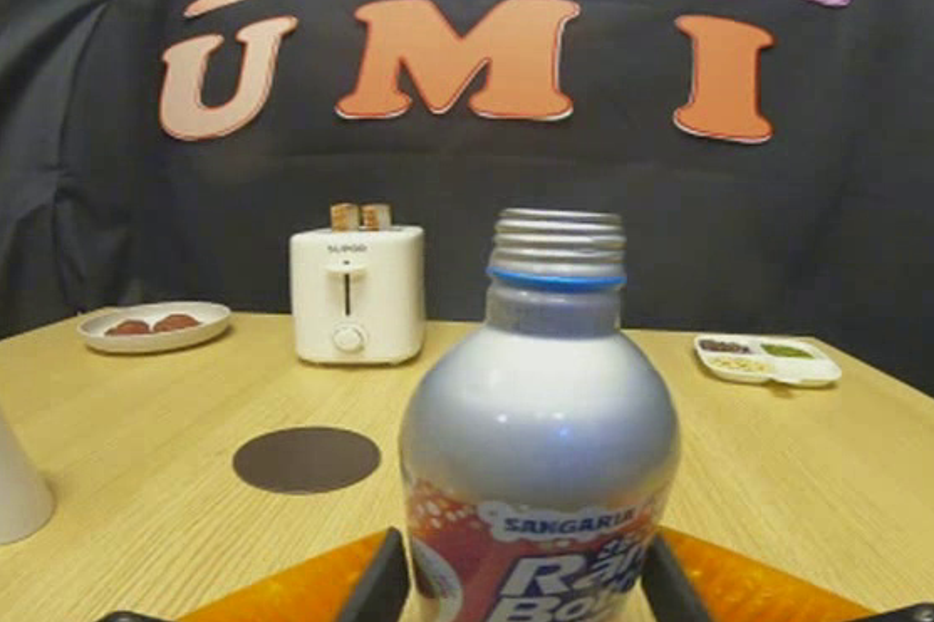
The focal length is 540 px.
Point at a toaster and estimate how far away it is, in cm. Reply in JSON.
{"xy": [356, 294], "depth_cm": 59.4}
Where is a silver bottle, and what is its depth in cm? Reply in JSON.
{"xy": [539, 465], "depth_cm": 10.4}
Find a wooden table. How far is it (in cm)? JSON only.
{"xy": [929, 515], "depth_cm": 27.1}
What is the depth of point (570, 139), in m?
0.801
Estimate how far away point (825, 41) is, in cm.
69.6
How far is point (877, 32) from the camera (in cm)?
66.8
